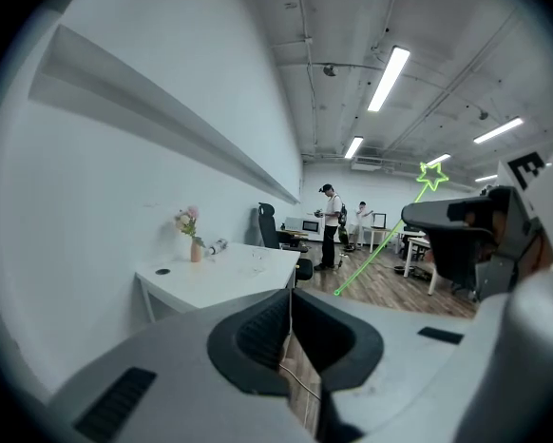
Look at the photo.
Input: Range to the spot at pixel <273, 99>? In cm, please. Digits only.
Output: 150
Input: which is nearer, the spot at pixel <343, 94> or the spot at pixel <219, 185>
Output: spot at pixel <219, 185>
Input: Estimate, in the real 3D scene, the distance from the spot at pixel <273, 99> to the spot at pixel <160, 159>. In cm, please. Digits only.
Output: 166
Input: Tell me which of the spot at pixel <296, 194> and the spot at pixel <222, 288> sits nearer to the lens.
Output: spot at pixel <222, 288>
